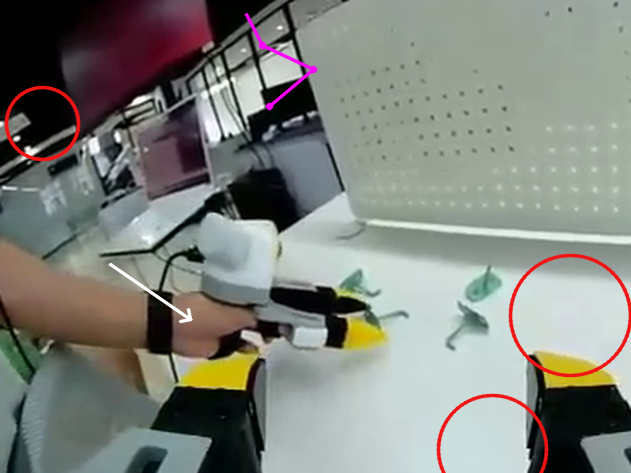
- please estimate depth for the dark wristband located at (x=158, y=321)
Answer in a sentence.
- Its depth is about 30 cm.
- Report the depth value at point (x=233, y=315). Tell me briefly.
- 31 cm, roughly.
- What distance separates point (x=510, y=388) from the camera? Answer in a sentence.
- That's 23 cm.
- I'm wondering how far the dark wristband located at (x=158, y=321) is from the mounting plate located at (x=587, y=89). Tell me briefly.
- Roughly 49 cm in a straight line.
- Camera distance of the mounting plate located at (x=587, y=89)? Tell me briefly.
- 25 cm from the camera.
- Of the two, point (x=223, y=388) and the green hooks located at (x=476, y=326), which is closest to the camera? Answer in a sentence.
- The nearer one is point (x=223, y=388).
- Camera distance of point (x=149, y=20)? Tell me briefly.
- Close to 61 cm.
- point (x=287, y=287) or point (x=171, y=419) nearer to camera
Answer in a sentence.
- That would be point (x=171, y=419).
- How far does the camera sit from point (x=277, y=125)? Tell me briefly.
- Roughly 294 cm from the viewpoint.
